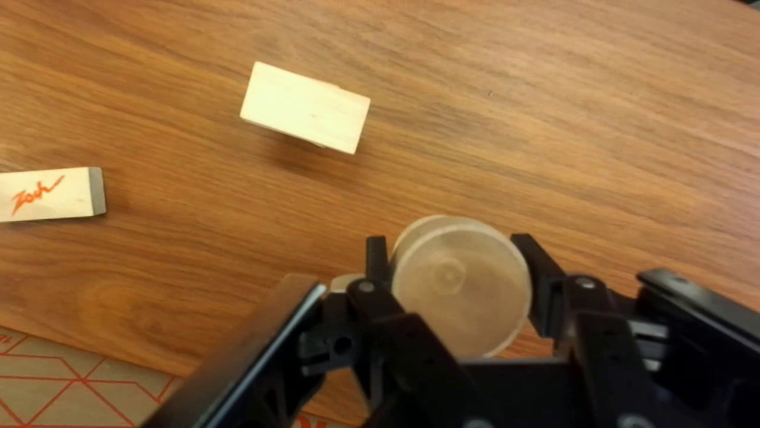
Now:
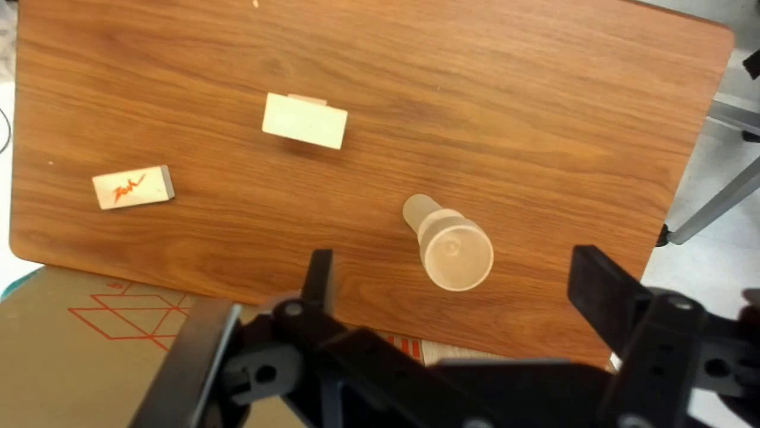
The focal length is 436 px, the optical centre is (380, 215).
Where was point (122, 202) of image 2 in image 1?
[23, 214]
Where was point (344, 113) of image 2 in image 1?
[365, 100]
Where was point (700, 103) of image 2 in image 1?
out of view
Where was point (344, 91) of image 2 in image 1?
[362, 87]
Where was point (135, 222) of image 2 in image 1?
[43, 247]
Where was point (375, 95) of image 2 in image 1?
[405, 96]
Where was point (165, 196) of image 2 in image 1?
[89, 210]
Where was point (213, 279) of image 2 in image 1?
[146, 340]
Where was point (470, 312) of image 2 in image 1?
hidden
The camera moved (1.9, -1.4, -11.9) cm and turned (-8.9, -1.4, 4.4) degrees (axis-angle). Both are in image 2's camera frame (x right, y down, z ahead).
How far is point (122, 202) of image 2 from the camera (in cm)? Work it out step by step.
In image 1: (23, 214)
Lens distortion: small
Corrected for the turn = (23, 214) rotated by (8.9, 1.4, -4.4) degrees = (36, 173)
Disparity in x = 36 − 122 = -86 px
Pixels from centre = 36 − 380 = -344 px
Depth = (focal length × move right − pixels from centre × move ahead) ÷ disparity = (436 × 1.9 − (-344) × (-11.9)) ÷ (-86) = (828.4 − 4093.6) ÷ (-86) = -3265.2 ÷ (-86) = 38.0 cm
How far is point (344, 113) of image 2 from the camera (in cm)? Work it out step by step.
In image 1: (365, 100)
Lens distortion: small
Corrected for the turn = (365, 100) rotated by (8.9, 1.4, -4.4) degrees = (363, 25)
Disparity in y = 25 − 113 = -88 px
Pixels from centre = 25 − 215 = -190 px
Depth = (focal length × move down − pixels from centre × move ahead) ÷ disparity = (436 × (-1.4) − (-190) × (-11.9)) ÷ (-88) = (-610.4 − 2261) ÷ (-88) = -2871.4 ÷ (-88) = 32.6 cm
